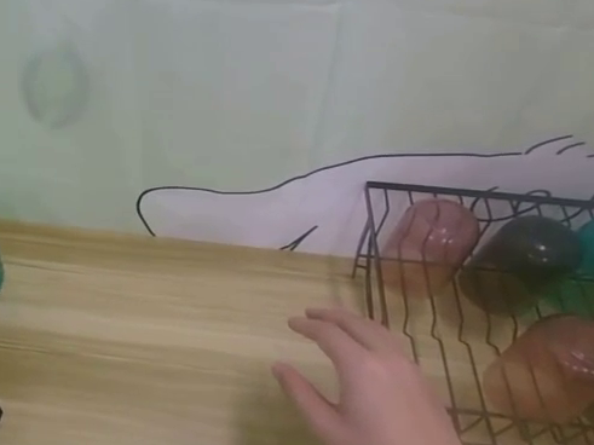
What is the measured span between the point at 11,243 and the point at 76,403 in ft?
0.74

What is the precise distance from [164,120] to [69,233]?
221mm

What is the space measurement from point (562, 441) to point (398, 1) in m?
0.41

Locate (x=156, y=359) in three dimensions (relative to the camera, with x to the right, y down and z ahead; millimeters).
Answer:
(-139, 153, 586)

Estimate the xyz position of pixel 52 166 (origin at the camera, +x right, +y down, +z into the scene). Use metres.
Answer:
(-0.260, -0.067, 0.598)

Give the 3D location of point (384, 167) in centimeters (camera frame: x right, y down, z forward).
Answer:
(8.3, -6.1, 62.0)

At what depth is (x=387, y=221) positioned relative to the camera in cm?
66.1

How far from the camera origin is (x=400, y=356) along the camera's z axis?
0.42 meters

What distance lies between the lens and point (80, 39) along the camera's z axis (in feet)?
1.56

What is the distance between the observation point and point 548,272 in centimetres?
61.0

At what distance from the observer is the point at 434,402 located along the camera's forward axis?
41.5 centimetres

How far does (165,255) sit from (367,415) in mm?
357

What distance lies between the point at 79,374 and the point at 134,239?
191 millimetres

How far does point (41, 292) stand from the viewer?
24.00 inches

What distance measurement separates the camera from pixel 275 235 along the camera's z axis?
697 millimetres

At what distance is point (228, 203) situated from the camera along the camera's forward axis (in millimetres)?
656

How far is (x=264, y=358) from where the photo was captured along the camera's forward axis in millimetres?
615
